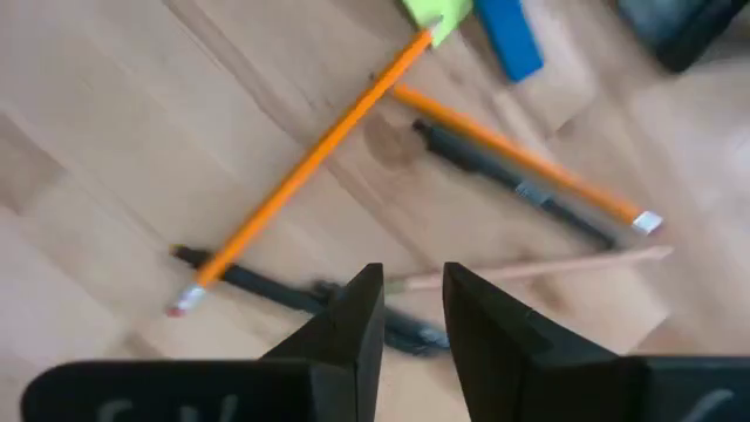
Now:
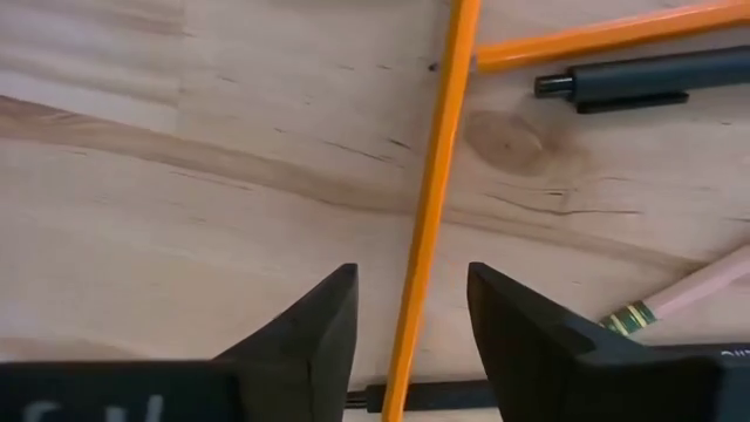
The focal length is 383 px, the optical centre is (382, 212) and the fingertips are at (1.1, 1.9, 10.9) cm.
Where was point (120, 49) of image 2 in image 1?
out of view
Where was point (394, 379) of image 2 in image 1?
[222, 253]
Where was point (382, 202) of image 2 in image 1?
[294, 129]
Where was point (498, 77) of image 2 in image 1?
[399, 106]
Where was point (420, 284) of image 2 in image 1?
[281, 195]
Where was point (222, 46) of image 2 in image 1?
out of view
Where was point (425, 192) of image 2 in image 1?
[323, 139]
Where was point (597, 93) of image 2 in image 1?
[439, 145]
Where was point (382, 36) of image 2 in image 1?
[356, 42]
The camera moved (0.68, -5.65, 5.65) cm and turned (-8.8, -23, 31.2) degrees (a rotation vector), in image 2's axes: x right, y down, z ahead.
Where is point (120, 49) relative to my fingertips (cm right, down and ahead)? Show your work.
In image 1: out of view, so can't triangulate
Depth by eye ≈ 12.0 cm
Right of the camera ≈ -8.4 cm
Down from the camera ≈ -5.2 cm
From the fingertips = (right, down, depth) − fingertips = (-8.4, -5.2, 12.0) − (1.1, 1.9, 10.9) = (-9.5, -7.1, 1.1) cm
If I closed now, would that point be between the fingertips? no
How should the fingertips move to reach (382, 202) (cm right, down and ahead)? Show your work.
In image 1: (294, 129)
Lens distortion: small
Corrected for the turn = (294, 129) rotated by (8.8, 23, -31.2) degrees = (396, 89)
Disparity in y = 89 − 202 = -113 px
Pixels from centre = 89 − 212 = -123 px
Depth = (focal length × move down − pixels from centre × move ahead) / disparity = (383 × (-5.65) − (-123) × 5.65) / (-113) = (-2163.95 − (-694.95)) / (-113) = -1469 / (-113) = 13.0 cm
Right of the camera = (x − centre x) × depth / focal length = (382 − 382) × 13.0 / 383 = 0.0 cm
Down from the camera = (y − centre y) × depth / focal length = (202 − 212) × 13.0 / 383 = -0.3 cm
From the fingertips = (right, down, depth) − fingertips = (0.0, -0.3, 13.0) − (1.1, 1.9, 10.9) = (-1.1, -2.2, 2.1) cm
If I closed now, would that point be between the fingertips? no
